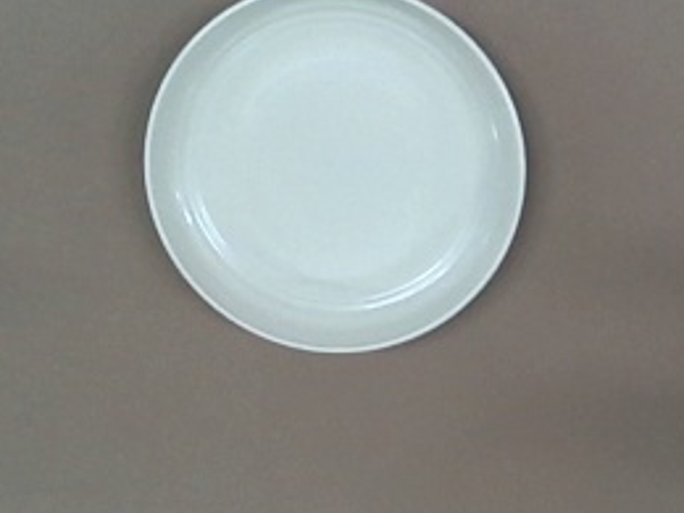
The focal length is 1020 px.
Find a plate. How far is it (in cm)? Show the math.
Location: (335, 153)
Edge pixels: (146, 167), (524, 167)
Apparent size = 524 - 146 = 378 px
True size: about 19.9 cm
Distance from the camera = focal length * true size / apparent size = 1020 * 19.9 / 378 = 53.7 cm
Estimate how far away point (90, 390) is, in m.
0.590
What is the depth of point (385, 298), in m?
0.569
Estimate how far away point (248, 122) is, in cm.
54.4
